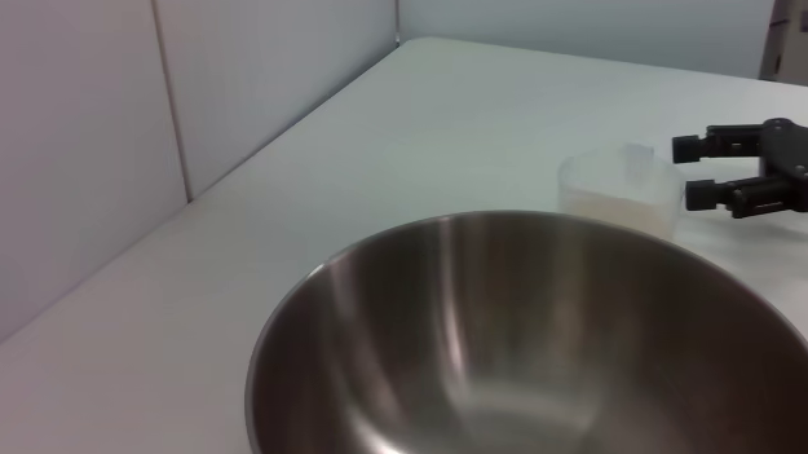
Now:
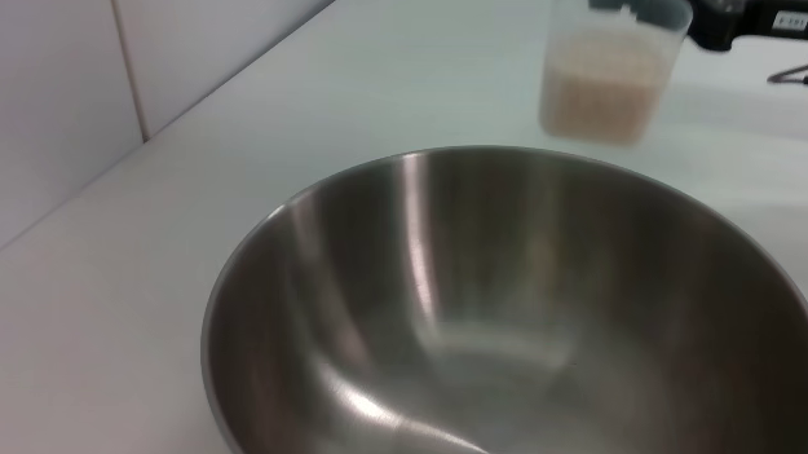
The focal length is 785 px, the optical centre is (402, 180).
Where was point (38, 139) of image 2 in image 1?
[94, 198]
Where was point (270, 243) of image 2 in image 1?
[311, 301]
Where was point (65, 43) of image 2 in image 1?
[123, 109]
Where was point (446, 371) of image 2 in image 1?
[476, 430]
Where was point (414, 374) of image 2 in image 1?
[444, 431]
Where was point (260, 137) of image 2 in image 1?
[299, 198]
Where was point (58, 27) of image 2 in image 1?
[118, 95]
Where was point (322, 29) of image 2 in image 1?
[359, 94]
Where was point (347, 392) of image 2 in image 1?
[381, 447]
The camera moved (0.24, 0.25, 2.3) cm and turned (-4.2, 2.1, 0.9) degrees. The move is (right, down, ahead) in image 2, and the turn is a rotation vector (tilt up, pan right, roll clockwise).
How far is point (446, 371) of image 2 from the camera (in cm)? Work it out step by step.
In image 1: (476, 430)
Lens distortion: small
With the camera's turn undone = (476, 430) rotated by (4.2, -2.1, -0.9) degrees = (449, 366)
Shift in y = 366 - 371 = -5 px, too small to triangulate
Estimated depth ≈ 37.7 cm
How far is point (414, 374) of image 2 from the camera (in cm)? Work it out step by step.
In image 1: (444, 431)
Lens distortion: small
With the camera's turn undone = (444, 431) rotated by (4.2, -2.1, -0.9) degrees = (418, 368)
Shift in y = 368 - 374 = -6 px, too small to triangulate
Estimated depth ≈ 37.5 cm
